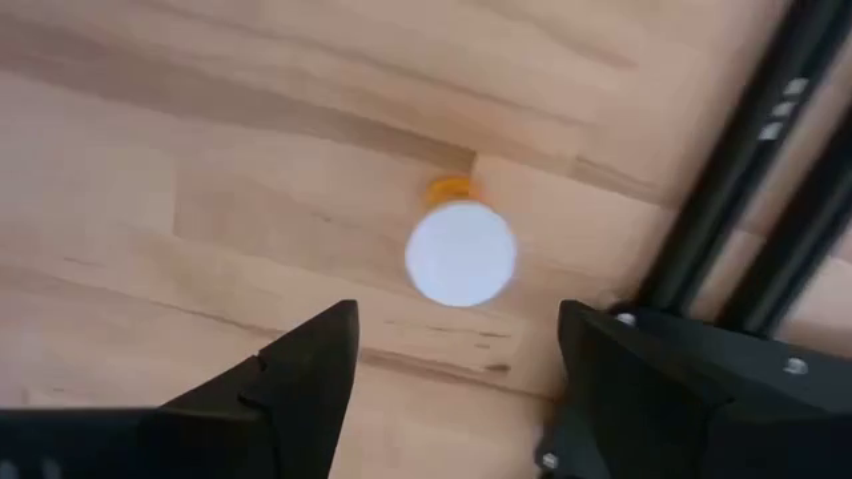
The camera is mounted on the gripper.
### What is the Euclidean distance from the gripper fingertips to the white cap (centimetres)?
7.0

